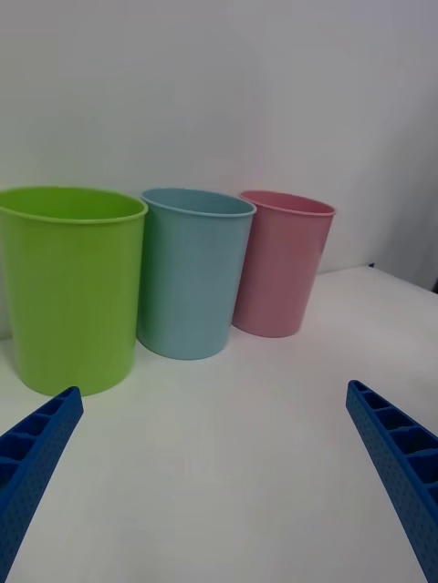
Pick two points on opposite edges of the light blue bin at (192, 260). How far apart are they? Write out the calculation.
True size ≈ 26.5 cm
Edge pixels: (183, 358), (200, 190)
Size in the image = √((200 − 183)² + (358 − 190)²) = 169 px
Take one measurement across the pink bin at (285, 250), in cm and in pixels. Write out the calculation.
True size ≈ 26.5 cm
Edge pixels: (268, 336), (289, 194)
Size in the image = √((289 − 268)² + (336 − 194)²) = 144 px
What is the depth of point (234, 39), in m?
0.541
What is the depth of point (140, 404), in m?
0.436
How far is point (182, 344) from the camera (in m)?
0.519
